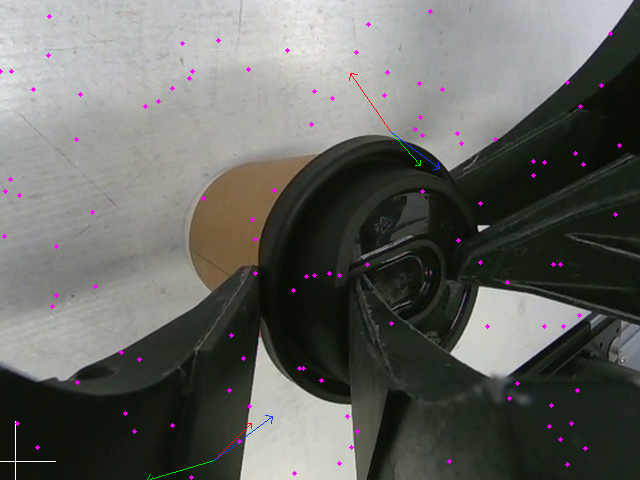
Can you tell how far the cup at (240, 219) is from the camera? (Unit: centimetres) 18.6 cm
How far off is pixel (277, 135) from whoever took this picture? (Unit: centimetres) 24.2 cm
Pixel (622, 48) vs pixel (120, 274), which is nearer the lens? Pixel (622, 48)
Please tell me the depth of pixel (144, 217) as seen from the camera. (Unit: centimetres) 20.8 cm
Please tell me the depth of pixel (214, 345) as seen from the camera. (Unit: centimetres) 8.8 cm
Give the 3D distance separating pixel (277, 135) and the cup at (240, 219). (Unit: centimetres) 7.2 cm
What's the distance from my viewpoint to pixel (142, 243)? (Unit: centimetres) 21.0 cm
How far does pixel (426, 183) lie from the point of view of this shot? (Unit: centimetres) 15.5 cm
